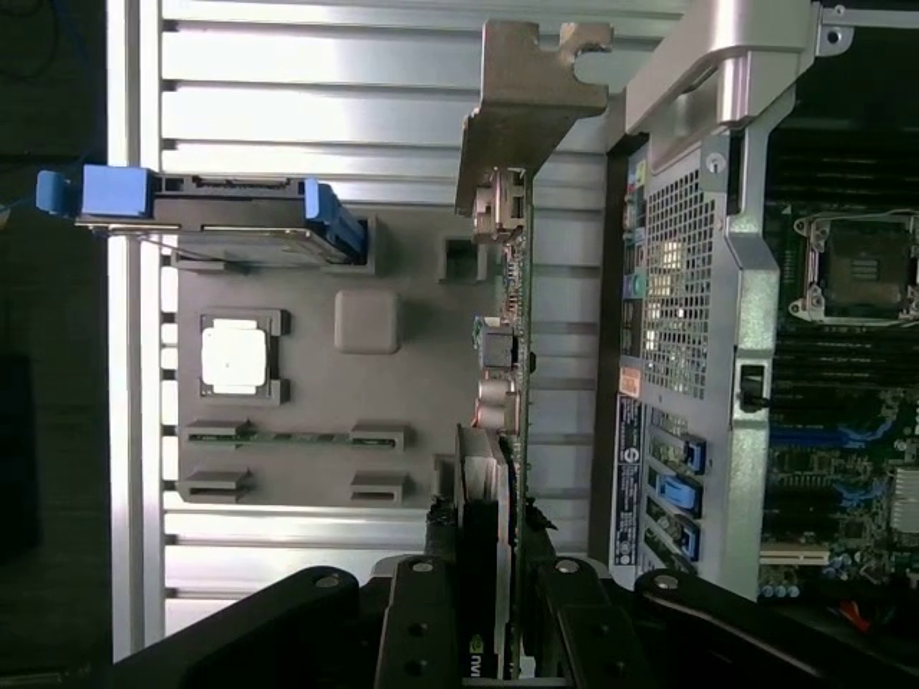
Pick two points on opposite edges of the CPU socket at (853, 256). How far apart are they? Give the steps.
Physical span ≈ 7.5 cm
Opposite edges: (853, 214), (853, 325)
Span in the image = 325 - 214 = 111 px
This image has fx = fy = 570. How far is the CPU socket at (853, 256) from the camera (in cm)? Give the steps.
Distance from the camera = focal length · physical span / span in the image = 570 · 7.5 / 111 = 38.5 cm
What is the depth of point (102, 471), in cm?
124.2
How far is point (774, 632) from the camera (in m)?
0.085
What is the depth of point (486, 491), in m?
0.136
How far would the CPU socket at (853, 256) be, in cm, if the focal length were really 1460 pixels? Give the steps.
Distance from the camera = focal length · physical span / span in the image = 1460 · 7.5 / 111 = 98.6 cm
